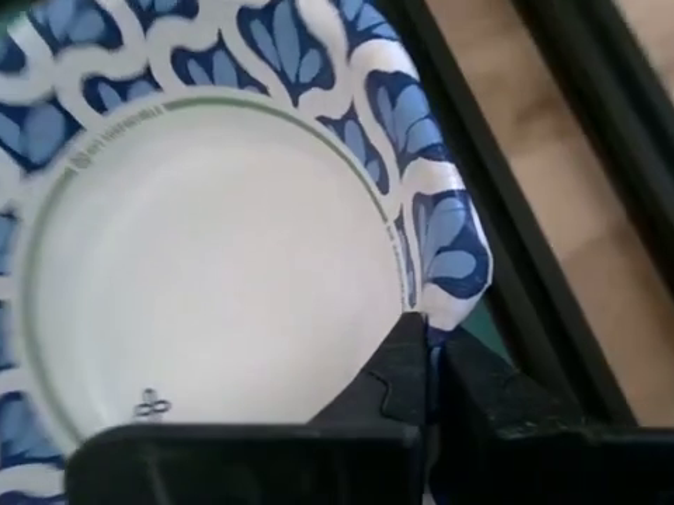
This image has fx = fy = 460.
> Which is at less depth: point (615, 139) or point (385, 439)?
point (385, 439)
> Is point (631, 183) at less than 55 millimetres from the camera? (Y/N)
N.
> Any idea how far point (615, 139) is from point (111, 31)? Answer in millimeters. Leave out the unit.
159
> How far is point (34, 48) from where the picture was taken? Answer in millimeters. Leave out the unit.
142
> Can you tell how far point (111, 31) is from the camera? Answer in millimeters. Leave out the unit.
144
